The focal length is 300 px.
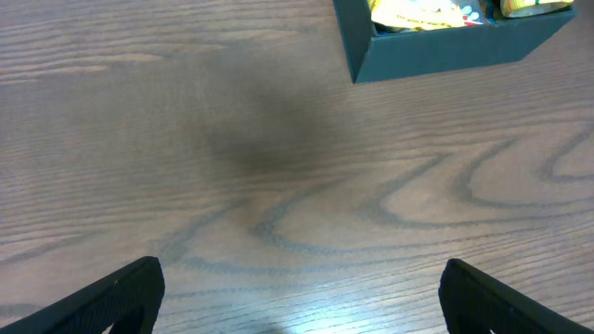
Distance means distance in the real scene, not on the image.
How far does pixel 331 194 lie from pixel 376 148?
0.069 m

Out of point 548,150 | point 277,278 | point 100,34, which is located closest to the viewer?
point 277,278

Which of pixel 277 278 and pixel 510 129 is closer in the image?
pixel 277 278

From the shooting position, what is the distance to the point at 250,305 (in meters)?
0.278

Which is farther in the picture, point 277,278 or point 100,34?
point 100,34

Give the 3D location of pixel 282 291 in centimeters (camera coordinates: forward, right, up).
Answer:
(28.1, -1.6, -11.6)

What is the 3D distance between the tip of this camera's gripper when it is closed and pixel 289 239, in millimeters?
202

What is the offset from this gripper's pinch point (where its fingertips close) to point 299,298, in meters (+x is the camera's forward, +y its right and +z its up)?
(0.185, 0.001, -0.088)

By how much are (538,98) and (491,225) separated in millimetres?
163

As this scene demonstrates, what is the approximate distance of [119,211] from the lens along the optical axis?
0.973 feet

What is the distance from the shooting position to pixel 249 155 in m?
0.314

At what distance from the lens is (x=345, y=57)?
13.68 inches

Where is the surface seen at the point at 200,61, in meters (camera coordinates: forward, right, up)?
(0.341, -0.113, 0.120)

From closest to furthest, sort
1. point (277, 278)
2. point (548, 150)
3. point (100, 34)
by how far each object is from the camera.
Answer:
1. point (277, 278)
2. point (548, 150)
3. point (100, 34)

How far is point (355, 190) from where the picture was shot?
1.010 feet

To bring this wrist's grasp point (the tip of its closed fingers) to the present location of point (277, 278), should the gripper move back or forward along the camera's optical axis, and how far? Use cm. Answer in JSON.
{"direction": "forward", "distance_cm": 18.9}

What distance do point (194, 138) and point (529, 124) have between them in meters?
0.367

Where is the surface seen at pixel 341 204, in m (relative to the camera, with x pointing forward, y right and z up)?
(0.304, 0.042, -0.037)

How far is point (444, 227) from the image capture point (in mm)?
300

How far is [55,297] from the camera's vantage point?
27.5 cm

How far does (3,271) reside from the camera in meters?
0.280

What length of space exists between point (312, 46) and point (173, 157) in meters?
0.199

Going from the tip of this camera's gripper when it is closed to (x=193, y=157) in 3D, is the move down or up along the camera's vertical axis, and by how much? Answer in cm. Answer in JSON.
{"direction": "up", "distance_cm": 4.4}

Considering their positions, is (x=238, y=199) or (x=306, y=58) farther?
(x=306, y=58)

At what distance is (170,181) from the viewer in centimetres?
30.5

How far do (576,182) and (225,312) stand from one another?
0.382 metres

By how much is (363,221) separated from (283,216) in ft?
0.261
